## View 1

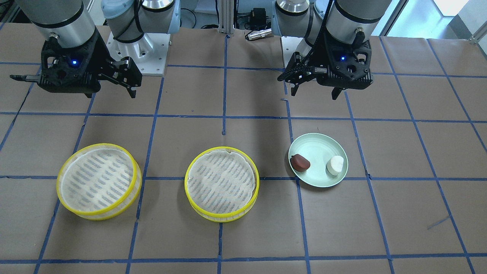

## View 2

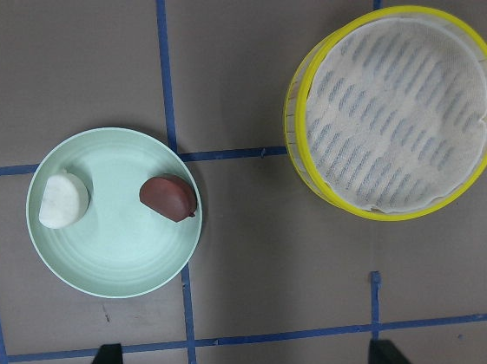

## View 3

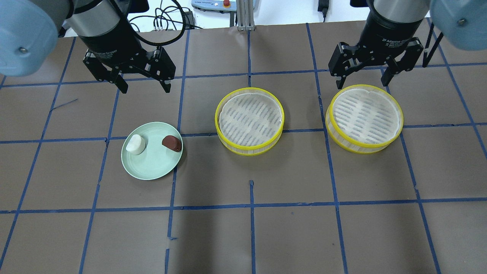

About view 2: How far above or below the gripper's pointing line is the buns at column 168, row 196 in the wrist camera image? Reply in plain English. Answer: In the tool frame, the up-or-down offset from the tool line to the buns at column 168, row 196 is 4.0 centimetres up.
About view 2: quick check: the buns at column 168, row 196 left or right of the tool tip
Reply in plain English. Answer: To reach the buns at column 168, row 196, the hand has to go left.
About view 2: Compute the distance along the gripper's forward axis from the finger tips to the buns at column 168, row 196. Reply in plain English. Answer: Depth-wise, along the approach, the buns at column 168, row 196 lies in front of the fingers by 28.6 centimetres.
